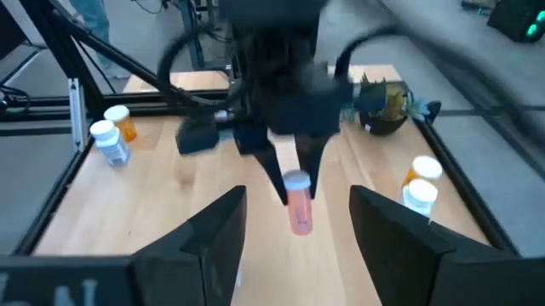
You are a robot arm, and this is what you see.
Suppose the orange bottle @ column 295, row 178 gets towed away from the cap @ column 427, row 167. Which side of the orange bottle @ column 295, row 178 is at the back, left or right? Right.
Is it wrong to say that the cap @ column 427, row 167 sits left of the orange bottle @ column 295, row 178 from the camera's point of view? Yes.
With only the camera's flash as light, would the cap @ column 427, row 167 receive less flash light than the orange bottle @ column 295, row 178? Yes.
